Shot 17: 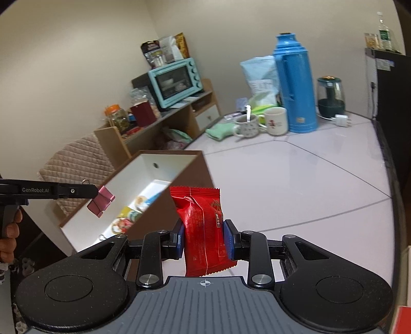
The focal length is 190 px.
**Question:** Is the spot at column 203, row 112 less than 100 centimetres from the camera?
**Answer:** no

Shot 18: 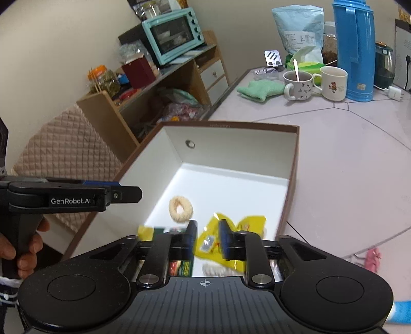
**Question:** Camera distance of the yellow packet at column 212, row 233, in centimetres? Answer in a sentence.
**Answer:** I'd say 29.0 centimetres.

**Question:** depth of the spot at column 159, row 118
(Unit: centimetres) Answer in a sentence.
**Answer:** The depth is 108.1 centimetres.

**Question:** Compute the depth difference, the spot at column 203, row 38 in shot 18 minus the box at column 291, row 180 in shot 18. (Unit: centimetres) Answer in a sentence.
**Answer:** The spot at column 203, row 38 in shot 18 sits 88.5 centimetres further back.

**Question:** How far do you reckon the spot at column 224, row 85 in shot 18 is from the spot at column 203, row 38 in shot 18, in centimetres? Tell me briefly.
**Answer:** Estimated: 38.5 centimetres.

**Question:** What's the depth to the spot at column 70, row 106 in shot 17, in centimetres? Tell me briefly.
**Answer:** Around 95.3 centimetres.

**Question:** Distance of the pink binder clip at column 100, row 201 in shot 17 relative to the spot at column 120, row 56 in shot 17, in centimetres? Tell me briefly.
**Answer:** Around 141.2 centimetres.

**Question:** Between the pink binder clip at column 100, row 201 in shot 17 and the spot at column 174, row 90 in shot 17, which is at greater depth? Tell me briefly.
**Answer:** The spot at column 174, row 90 in shot 17, I'd say.

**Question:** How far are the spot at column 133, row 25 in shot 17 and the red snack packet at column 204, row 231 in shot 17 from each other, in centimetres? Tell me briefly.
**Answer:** About 176.3 centimetres, straight-line.

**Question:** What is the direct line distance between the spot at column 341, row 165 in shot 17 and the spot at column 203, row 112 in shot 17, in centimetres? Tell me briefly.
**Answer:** ~117.7 centimetres

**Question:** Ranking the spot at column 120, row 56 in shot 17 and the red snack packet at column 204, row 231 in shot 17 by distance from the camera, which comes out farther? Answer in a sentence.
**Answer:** The more distant is the spot at column 120, row 56 in shot 17.

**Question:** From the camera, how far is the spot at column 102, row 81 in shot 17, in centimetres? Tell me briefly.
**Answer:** Maybe 109.1 centimetres.

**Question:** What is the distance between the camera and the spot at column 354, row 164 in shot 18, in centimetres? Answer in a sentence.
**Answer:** The spot at column 354, row 164 in shot 18 sits about 28.8 centimetres away.

